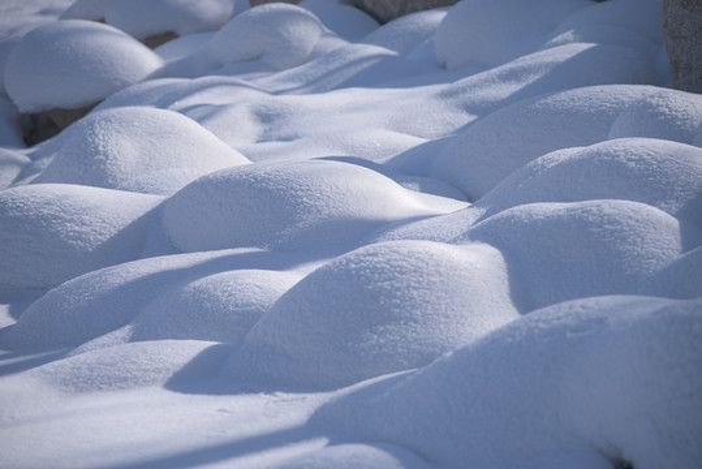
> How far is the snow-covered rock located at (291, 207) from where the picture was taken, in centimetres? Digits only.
280.1
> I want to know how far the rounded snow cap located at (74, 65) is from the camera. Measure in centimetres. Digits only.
463.2
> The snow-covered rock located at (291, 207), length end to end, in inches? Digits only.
33.2
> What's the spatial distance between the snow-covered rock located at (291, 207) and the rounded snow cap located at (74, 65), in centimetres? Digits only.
225.4
